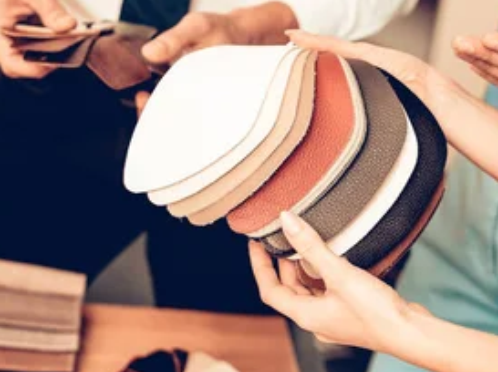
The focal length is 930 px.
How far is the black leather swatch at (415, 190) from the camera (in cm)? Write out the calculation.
Edges: (418, 97), (375, 276)
Physical span: about 17.0 cm
Span in pixels = sqrt((418 - 375)^2 + (276 - 97)^2) = 184 px
Distance from the camera = focal length * physical span / span in pixels = 930 * 17.0 / 184 = 85.9 cm
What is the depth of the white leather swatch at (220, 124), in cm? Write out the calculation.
Edges: (240, 45), (160, 205)
Physical span: about 16.9 cm
Span in pixels = sqrt((240 - 160)^2 + (205 - 45)^2) = 179 px
Distance from the camera = focal length * physical span / span in pixels = 930 * 16.9 / 179 = 87.8 cm
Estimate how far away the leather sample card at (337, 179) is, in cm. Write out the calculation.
Edges: (379, 72), (315, 228)
Physical span: about 15.5 cm
Span in pixels = sqrt((379 - 315)^2 + (228 - 72)^2) = 169 px
Distance from the camera = focal length * physical span / span in pixels = 930 * 15.5 / 169 = 85.3 cm
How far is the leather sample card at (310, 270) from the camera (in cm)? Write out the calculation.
Edges: (284, 267), (444, 188)
Physical span: about 16.8 cm
Span in pixels = sqrt((444 - 284)^2 + (267 - 188)^2) = 178 px
Distance from the camera = focal length * physical span / span in pixels = 930 * 16.8 / 178 = 87.8 cm
